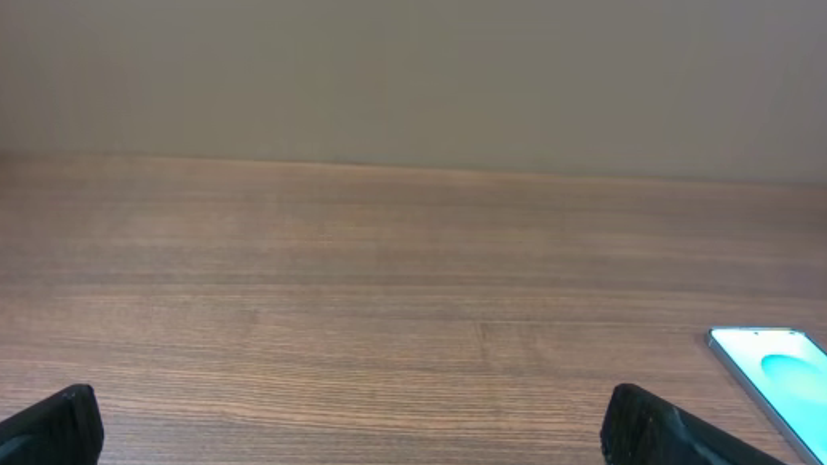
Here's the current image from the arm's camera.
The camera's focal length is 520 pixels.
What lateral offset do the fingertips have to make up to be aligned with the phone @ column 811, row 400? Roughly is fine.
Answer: right 11 inches
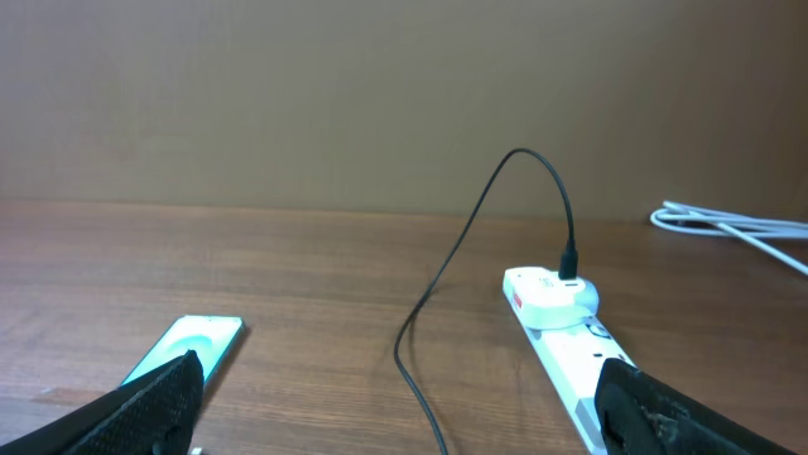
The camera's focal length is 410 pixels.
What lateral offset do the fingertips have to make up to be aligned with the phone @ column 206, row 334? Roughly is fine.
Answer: left 7 inches
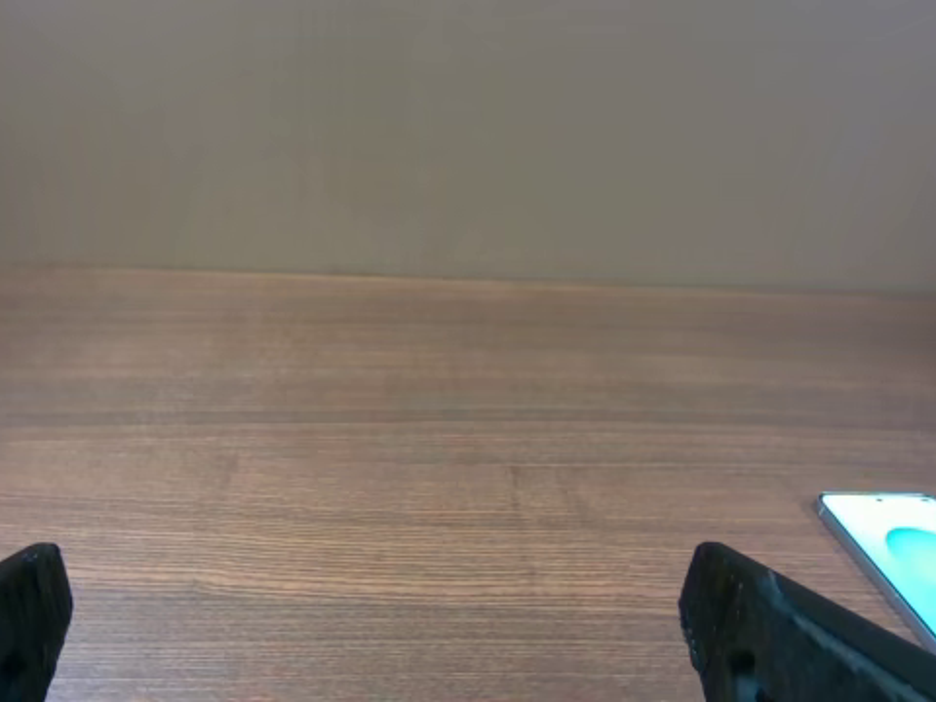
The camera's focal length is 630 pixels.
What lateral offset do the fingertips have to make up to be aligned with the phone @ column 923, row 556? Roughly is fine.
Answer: right 11 inches
